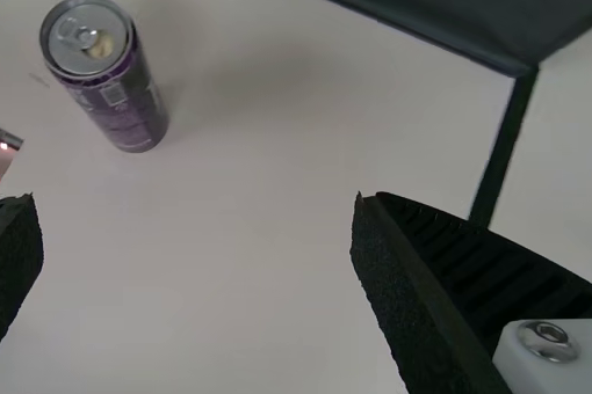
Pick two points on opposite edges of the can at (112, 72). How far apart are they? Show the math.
Real size ≈ 4.9 cm
Endpoints: (67, 89), (145, 61)
Apparent size = sqrt((145 - 67)^2 + (89 - 61)^2) = 83 px
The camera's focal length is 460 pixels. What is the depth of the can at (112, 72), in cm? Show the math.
Distance from the camera = focal length * real size / apparent size = 460 * 4.9 / 83 = 27.2 cm
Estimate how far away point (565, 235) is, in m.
0.39
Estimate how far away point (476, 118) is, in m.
0.41
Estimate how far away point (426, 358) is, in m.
0.08
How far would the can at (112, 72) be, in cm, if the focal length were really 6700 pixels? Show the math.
Distance from the camera = focal length * real size / apparent size = 6700 * 4.9 / 83 = 395.5 cm
